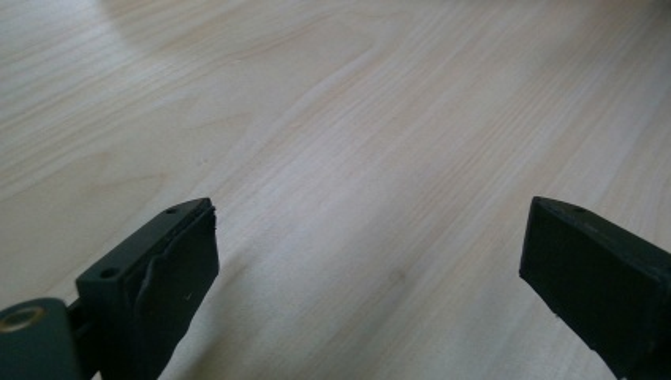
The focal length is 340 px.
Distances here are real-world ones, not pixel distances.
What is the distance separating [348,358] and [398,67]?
0.412ft

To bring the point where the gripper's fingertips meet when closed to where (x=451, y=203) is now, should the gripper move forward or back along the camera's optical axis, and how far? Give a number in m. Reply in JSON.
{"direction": "forward", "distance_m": 0.023}

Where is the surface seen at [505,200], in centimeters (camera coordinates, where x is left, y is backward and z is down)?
(-7.0, -14.0, 0.4)

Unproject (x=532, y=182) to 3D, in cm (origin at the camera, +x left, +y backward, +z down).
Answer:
(-8.4, -14.5, -0.3)

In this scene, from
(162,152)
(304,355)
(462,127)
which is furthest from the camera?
(462,127)

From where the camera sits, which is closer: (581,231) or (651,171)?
(581,231)

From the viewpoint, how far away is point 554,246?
81mm

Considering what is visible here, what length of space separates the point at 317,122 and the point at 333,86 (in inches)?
0.81

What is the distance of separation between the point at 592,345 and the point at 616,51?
0.18 metres

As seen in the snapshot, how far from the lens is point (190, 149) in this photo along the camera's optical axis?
13.2cm

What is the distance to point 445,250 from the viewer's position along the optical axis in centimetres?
12.9

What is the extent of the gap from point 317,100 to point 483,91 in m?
0.08

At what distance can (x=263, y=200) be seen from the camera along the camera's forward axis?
0.420 feet

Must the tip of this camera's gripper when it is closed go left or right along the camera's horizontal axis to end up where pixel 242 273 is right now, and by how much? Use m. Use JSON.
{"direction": "left", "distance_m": 0.041}

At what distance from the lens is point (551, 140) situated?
0.15 meters

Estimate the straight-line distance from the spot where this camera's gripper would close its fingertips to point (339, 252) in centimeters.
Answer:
2.0

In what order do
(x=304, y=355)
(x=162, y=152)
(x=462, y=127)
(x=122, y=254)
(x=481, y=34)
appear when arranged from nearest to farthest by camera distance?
(x=122, y=254)
(x=304, y=355)
(x=162, y=152)
(x=462, y=127)
(x=481, y=34)

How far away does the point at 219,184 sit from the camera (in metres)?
0.13

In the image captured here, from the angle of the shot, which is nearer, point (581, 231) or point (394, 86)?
point (581, 231)

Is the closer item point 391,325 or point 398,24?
point 391,325

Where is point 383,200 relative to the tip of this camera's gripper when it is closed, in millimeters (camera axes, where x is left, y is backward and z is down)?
(-9, -20, -4)

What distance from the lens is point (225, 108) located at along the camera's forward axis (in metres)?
0.14

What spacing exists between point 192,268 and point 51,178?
8.4cm

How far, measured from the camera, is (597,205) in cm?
14.5

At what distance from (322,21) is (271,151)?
76mm

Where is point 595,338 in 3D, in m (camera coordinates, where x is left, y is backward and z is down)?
(-0.054, -0.071, 0.031)

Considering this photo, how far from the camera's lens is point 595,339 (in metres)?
0.07
